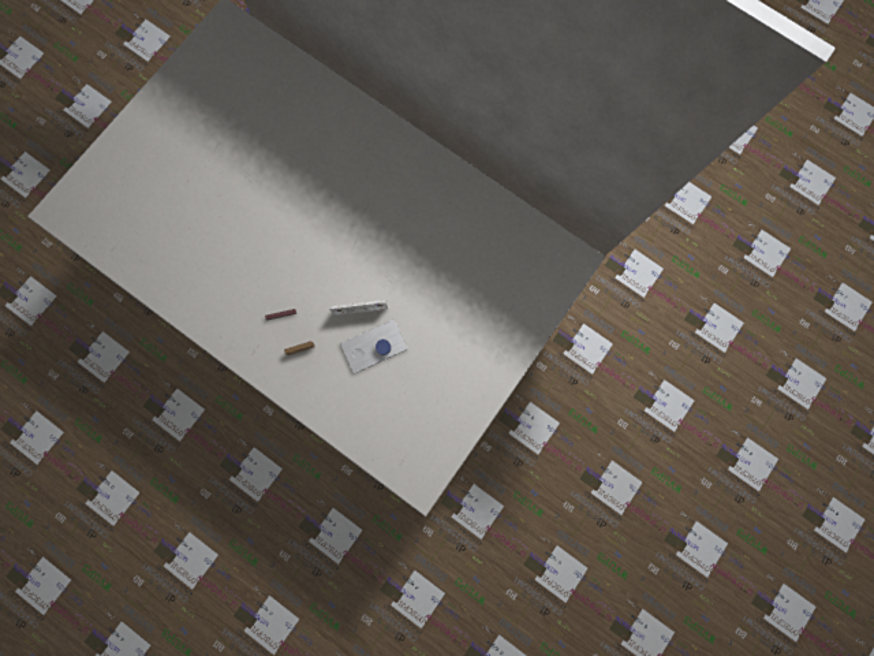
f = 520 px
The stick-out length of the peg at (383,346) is 2.1 cm.
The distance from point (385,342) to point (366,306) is 8.3 cm.
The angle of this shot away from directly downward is 9 degrees.
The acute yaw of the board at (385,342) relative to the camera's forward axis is 61 degrees.
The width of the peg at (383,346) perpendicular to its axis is 3.1 cm.
